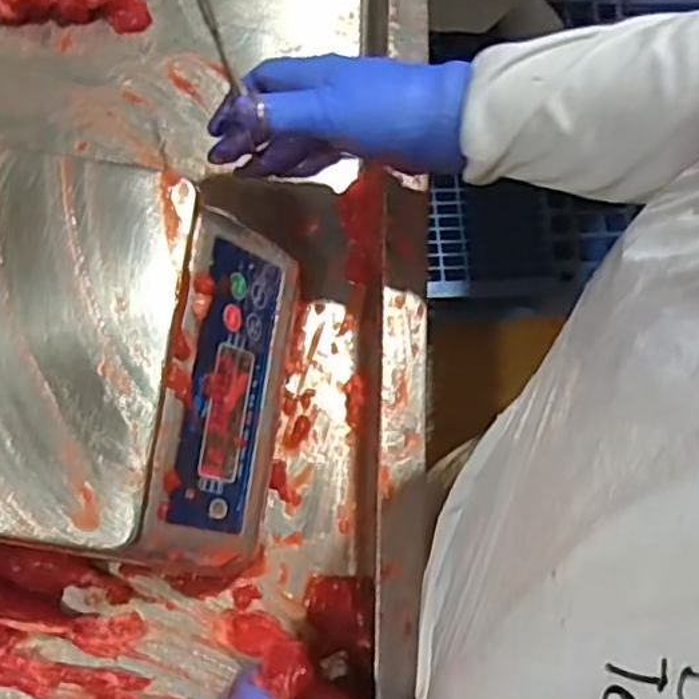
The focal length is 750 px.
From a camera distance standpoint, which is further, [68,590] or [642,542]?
[68,590]

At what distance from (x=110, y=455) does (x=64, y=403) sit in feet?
0.13

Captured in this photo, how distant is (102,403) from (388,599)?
0.22 m

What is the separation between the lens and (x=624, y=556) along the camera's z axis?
0.662ft

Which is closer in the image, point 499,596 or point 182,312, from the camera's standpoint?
point 499,596

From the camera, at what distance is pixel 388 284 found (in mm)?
536

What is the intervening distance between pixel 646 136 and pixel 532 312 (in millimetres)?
955

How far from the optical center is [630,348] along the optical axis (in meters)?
0.25

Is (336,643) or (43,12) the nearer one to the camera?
(336,643)

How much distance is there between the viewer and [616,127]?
1.389 feet

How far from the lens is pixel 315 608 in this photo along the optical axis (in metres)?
0.51

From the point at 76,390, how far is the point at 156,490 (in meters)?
0.08

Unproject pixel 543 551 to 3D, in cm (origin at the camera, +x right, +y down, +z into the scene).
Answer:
(5.9, 6.3, 23.5)

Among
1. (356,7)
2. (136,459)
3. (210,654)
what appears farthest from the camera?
(356,7)

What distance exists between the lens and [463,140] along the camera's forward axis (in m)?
0.45

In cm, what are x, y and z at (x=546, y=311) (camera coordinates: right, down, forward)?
(33.4, -6.2, 133.6)

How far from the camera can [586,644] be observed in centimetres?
20.0

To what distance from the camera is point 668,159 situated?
1.407 feet

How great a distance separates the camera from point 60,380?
40.2 cm

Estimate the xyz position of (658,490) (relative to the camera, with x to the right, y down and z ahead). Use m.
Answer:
(0.080, 0.037, 0.203)

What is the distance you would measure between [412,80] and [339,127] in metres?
0.05

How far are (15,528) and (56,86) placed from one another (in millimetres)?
360

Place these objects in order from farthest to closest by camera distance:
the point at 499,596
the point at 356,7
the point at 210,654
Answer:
1. the point at 356,7
2. the point at 210,654
3. the point at 499,596
